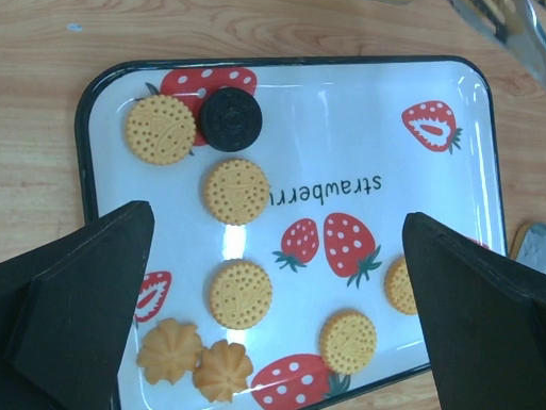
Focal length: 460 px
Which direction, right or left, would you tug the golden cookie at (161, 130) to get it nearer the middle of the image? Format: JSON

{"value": "right"}

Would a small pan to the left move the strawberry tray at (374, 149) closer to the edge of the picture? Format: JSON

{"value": "yes"}

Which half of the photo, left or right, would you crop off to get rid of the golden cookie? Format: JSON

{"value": "left"}

